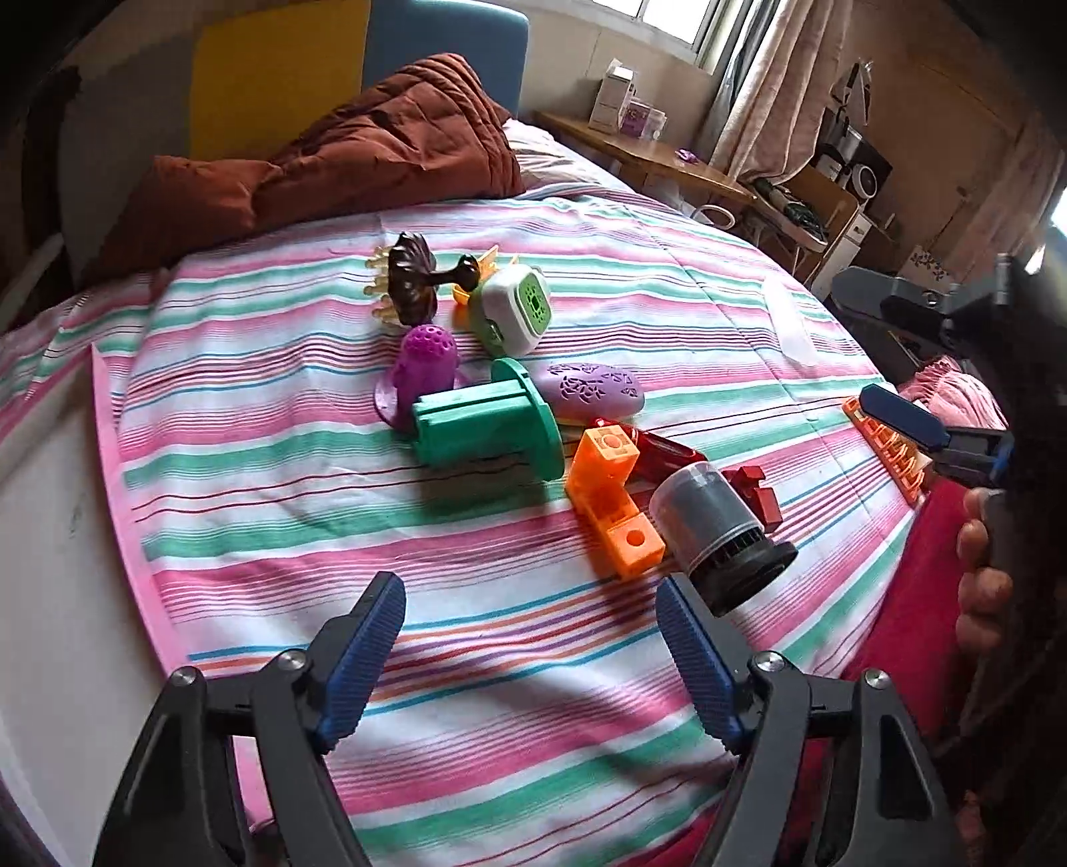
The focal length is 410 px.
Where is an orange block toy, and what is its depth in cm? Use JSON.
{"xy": [605, 455], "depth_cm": 17.9}
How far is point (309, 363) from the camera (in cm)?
21.2
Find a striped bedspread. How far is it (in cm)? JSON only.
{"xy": [527, 727], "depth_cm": 13.8}
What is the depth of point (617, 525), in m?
0.181
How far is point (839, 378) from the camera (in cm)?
39.2
